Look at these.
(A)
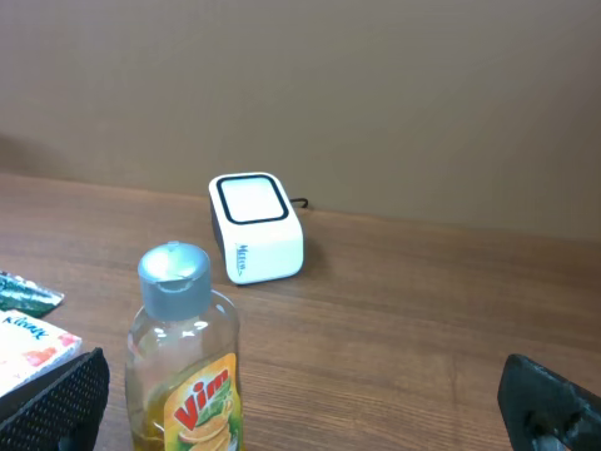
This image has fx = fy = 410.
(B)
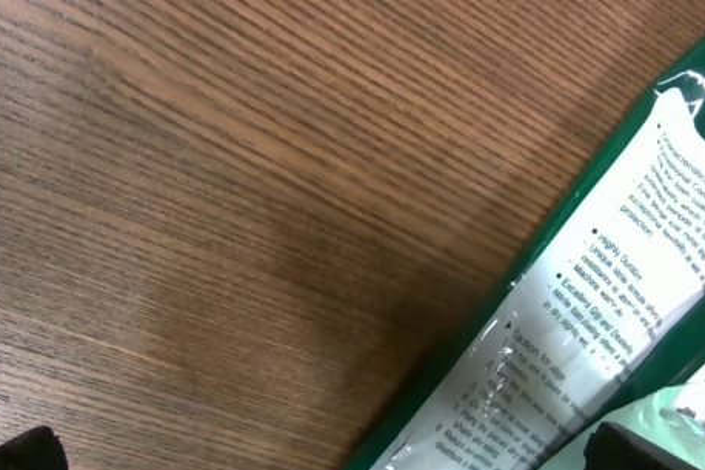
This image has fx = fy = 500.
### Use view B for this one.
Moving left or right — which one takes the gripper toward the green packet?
right

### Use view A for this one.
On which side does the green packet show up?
left

